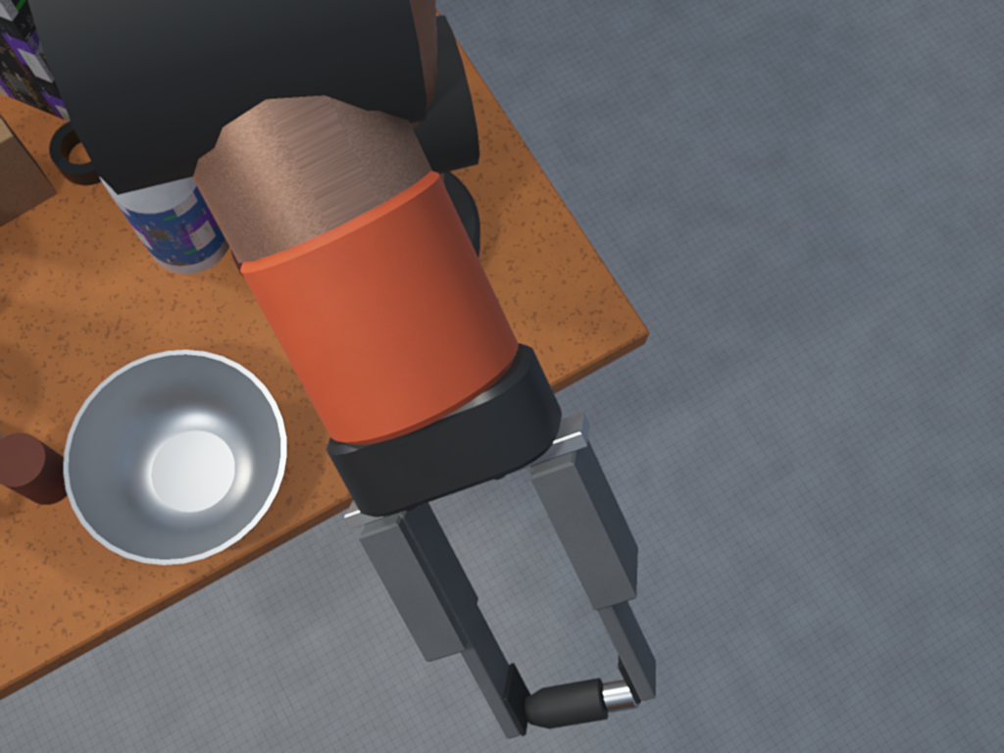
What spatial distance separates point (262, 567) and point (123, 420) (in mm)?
958

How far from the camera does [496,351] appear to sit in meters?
0.37

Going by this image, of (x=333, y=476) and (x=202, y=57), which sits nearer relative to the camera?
(x=202, y=57)

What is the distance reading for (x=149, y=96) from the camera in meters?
0.31

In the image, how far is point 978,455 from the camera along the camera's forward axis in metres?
1.79

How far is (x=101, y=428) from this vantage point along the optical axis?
78.8cm

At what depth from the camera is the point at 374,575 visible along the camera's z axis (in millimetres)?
1715

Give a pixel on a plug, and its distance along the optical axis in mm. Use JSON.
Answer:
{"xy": [577, 703], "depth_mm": 425}

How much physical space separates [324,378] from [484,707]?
138.7 centimetres

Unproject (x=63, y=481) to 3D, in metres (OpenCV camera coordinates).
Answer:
(-0.308, 0.074, 0.787)

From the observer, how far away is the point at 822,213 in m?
1.92

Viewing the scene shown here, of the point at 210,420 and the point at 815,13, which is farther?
the point at 815,13

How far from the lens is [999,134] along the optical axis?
1975mm

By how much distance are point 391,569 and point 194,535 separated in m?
0.42

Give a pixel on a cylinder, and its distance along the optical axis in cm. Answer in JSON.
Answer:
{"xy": [31, 469], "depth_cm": 74.9}

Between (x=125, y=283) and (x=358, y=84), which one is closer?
(x=358, y=84)

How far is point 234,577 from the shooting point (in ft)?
5.61

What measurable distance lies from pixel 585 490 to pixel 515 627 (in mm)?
1359

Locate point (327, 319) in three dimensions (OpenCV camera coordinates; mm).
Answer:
(-54, -18, 346)
